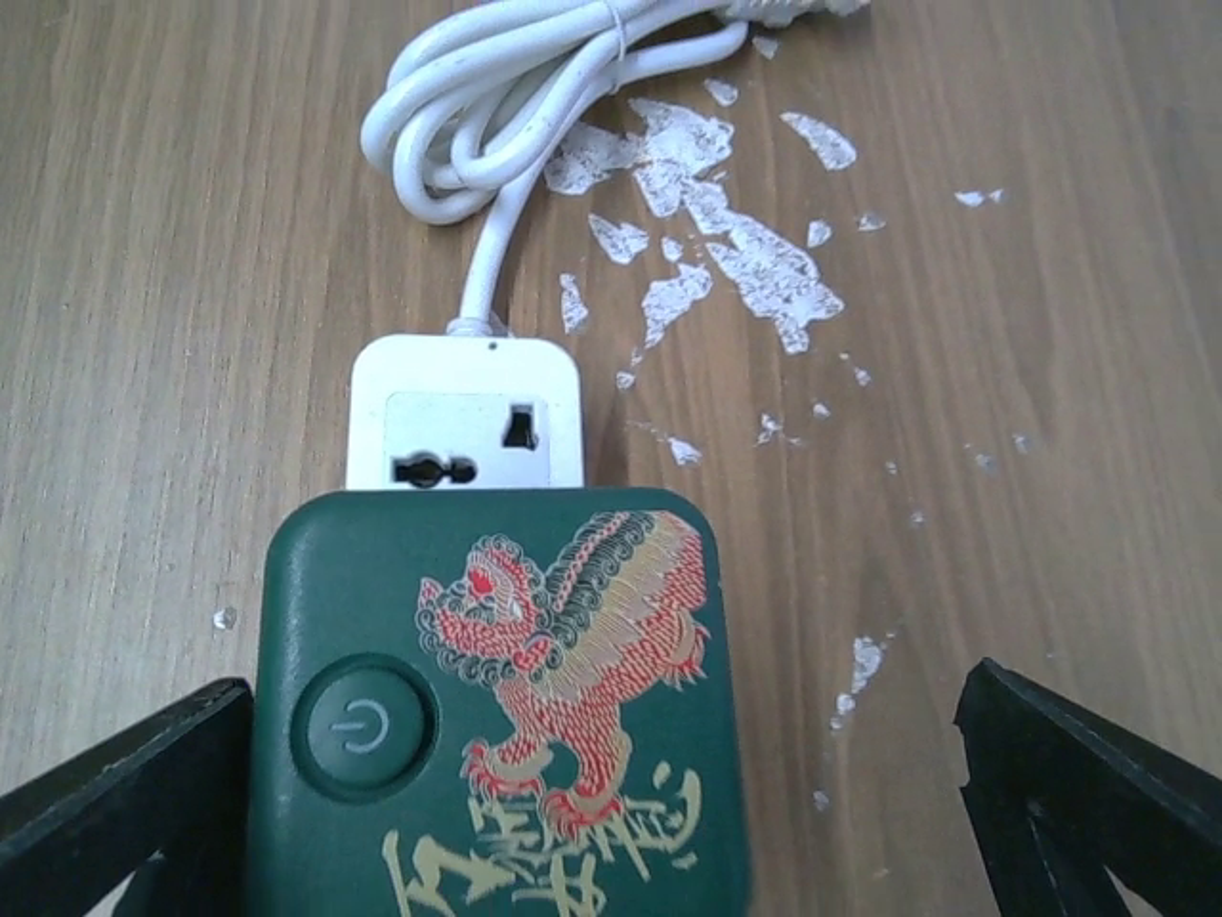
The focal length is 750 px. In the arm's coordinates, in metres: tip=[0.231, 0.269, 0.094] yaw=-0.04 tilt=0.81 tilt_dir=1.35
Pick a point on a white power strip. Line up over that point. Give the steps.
White power strip: pixel (451, 411)
Going straight down, the gripper lands at: (617, 718)
Offset right in the picture ≈ -0.026 m
Offset up in the picture ≈ 0.062 m
Picture right, in the arm's axes = (cos(yaw), sin(yaw)) = (cos(-0.04), sin(-0.04)) = (0.999, -0.040)
Picture up, in the arm's axes = (-sin(yaw), cos(yaw)) = (0.040, 0.999)
Move = offset right × picture right + offset up × picture up = -0.026 × (0.999, -0.040) + 0.062 × (0.040, 0.999) = (-0.023, 0.063) m
Goal = tip + move = (0.231, 0.269) + (-0.023, 0.063) = (0.208, 0.332) m
Length of the move = √((-0.023)² + 0.063²) = 0.067 m
Lined up before moving (within 0.02 m)? 0.067 ≥ 0.02, so no
